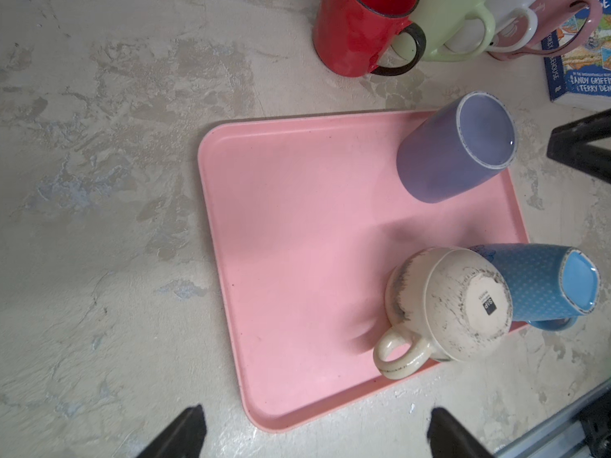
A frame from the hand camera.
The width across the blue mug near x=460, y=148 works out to 7.8 cm.
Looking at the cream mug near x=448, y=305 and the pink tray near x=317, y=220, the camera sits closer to the cream mug.
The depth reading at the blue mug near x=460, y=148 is 25.1 cm.
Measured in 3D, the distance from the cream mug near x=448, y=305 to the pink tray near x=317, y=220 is 14.3 cm.
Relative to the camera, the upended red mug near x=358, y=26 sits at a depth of 26.3 cm.
